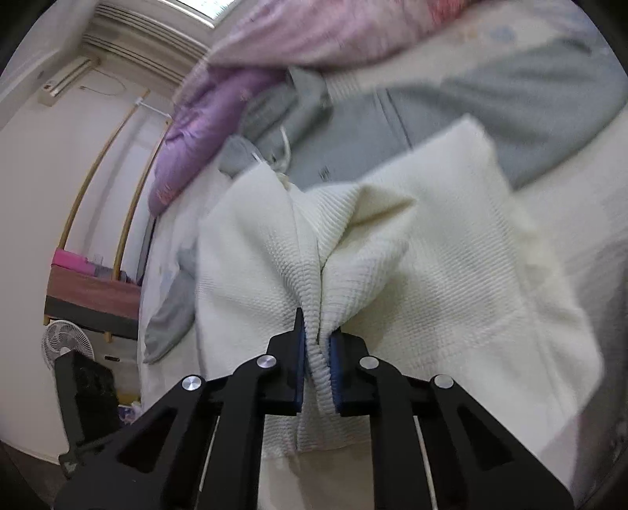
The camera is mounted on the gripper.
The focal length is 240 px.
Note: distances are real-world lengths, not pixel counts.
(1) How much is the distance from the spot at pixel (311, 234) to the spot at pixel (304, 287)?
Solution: 3.6 centimetres
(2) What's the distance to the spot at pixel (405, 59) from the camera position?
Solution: 23.9 centimetres
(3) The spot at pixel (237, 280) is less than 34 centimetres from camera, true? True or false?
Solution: True
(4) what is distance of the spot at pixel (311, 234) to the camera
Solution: 14.5 centimetres
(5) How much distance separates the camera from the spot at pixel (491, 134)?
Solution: 14.8 centimetres
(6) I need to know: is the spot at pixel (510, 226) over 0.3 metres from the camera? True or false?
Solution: False
